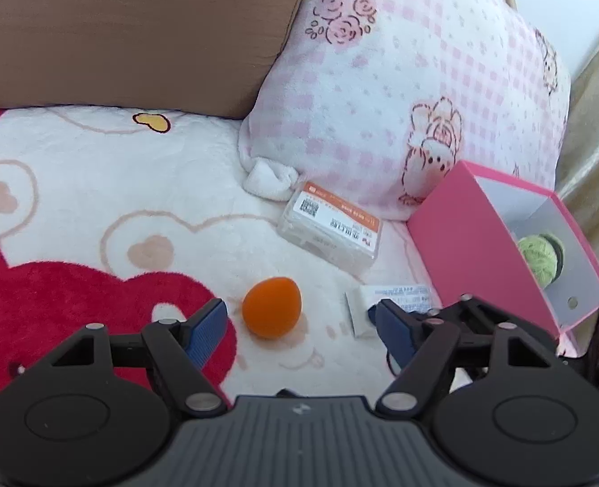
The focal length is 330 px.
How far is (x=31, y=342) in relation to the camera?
0.488ft

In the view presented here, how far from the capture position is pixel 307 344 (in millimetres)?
242

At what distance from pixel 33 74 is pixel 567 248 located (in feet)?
2.359

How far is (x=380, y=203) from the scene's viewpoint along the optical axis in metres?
0.361

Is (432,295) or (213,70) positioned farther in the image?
(432,295)

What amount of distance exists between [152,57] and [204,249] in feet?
0.615

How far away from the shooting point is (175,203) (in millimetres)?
259

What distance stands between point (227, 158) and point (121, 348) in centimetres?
25.6

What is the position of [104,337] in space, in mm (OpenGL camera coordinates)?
(-57, -28, -84)

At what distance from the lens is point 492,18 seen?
1.065 feet

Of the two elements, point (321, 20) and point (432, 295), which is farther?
point (432, 295)

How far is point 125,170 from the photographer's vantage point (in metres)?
0.252

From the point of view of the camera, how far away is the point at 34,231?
187 millimetres

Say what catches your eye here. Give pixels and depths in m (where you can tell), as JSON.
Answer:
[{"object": "fleecy white blanket", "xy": [73, 202], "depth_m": 0.214}, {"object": "paper packet", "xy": [365, 301], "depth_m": 0.267}, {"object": "pink box", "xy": [475, 242], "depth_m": 0.291}, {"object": "clear plastic box", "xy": [332, 231]}, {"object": "orange egg-shaped sponge", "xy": [272, 307], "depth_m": 0.214}]

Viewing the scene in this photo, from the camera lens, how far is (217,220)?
0.883 feet

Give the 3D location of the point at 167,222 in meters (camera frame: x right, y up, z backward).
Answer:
(-0.103, 0.016, -0.246)

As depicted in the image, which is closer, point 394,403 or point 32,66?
point 394,403

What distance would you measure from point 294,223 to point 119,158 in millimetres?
164
